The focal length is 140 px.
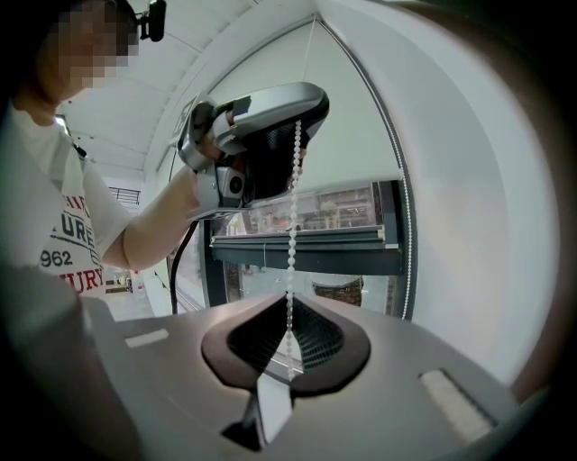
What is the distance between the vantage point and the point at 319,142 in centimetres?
33.3

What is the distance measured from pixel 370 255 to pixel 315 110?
346mm

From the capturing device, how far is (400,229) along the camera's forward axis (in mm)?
285

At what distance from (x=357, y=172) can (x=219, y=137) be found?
293 millimetres

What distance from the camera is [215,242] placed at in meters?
0.666

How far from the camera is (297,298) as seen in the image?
0.094 metres

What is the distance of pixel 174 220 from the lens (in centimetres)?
15.0

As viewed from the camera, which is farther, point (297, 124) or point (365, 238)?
point (365, 238)

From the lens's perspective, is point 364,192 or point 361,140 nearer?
point 361,140

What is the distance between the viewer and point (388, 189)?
0.981 feet

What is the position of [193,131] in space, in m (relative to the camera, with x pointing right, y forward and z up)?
(-0.098, 0.100, 0.096)

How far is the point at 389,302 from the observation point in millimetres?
338

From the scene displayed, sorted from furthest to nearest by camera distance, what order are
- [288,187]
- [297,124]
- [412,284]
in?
[412,284] → [288,187] → [297,124]

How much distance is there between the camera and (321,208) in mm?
440

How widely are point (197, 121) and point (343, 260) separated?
0.412m

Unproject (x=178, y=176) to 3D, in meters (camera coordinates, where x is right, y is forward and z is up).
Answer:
(-0.151, 0.142, 0.069)

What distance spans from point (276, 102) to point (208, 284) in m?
0.841

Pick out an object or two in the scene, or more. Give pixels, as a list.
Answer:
- white bead chain (293,225)
